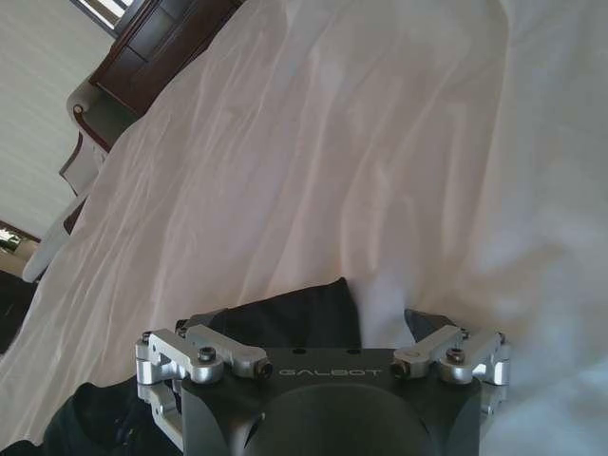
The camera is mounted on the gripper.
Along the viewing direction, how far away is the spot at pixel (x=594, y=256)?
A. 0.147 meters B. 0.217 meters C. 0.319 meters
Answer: A
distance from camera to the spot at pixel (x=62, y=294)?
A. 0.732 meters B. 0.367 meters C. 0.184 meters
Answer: A
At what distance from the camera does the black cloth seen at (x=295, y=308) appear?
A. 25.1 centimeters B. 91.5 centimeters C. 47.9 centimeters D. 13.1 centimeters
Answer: A
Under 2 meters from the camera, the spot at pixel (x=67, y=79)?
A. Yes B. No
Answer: B
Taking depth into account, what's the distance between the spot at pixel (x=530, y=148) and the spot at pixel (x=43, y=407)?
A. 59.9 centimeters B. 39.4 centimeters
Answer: A
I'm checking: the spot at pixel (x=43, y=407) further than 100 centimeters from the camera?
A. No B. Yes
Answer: A
